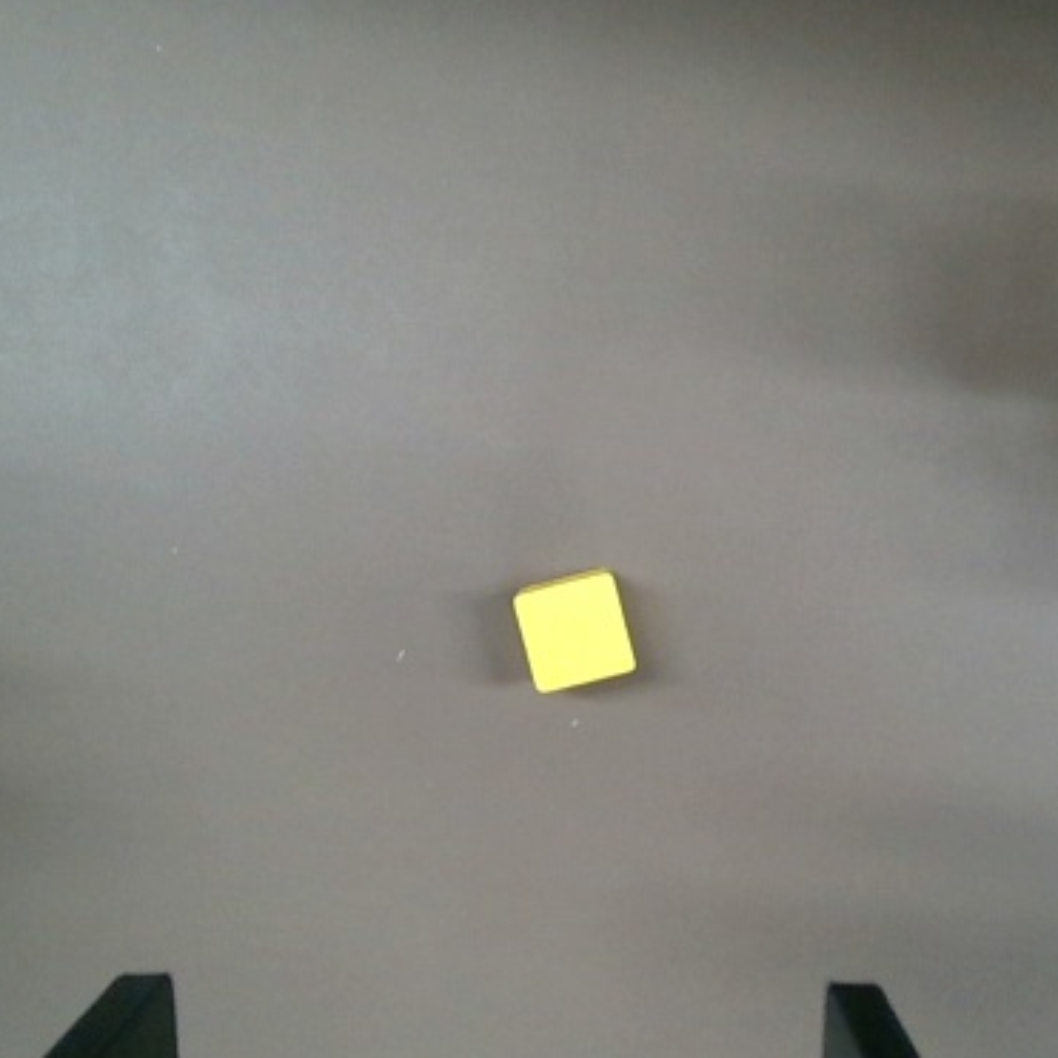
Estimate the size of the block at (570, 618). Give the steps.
Physical span ≈ 5.3 cm
Edges: (561, 580), (588, 685)
Span in the image = √((588 - 561)² + (685 - 580)²) = 108 px
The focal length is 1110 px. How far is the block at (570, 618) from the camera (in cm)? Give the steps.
Depth = focal length · physical span / span in the image = 1110 · 5.3 / 108 = 54.5 cm
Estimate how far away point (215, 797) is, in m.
0.59
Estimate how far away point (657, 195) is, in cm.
56.2
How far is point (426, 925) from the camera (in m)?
0.60
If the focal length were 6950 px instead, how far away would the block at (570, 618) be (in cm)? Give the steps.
Depth = focal length · physical span / span in the image = 6950 · 5.3 / 108 = 341.1 cm
